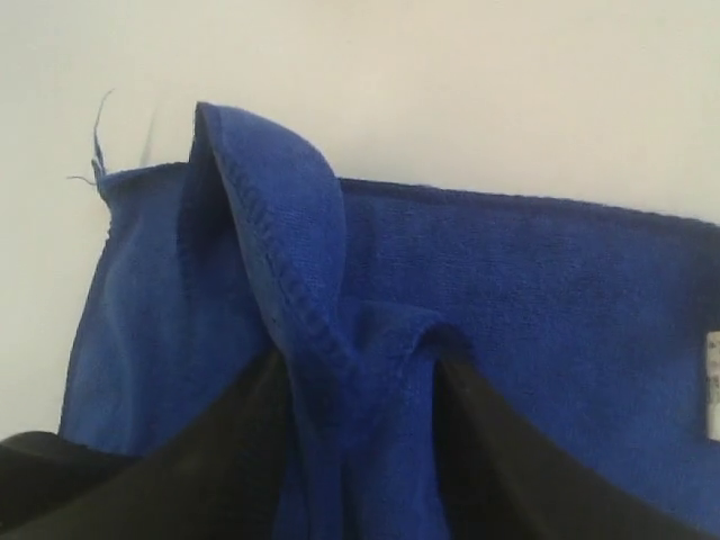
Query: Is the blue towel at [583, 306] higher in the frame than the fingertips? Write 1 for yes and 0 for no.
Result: 1.
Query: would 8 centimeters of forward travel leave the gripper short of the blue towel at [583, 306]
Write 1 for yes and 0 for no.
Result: 0
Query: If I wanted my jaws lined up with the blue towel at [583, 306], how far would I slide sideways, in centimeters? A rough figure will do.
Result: 6 centimeters to the right, approximately.
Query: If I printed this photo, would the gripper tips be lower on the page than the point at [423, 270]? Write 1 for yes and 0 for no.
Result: 1.
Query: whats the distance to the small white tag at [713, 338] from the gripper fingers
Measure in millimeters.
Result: Looks like 93 millimeters.
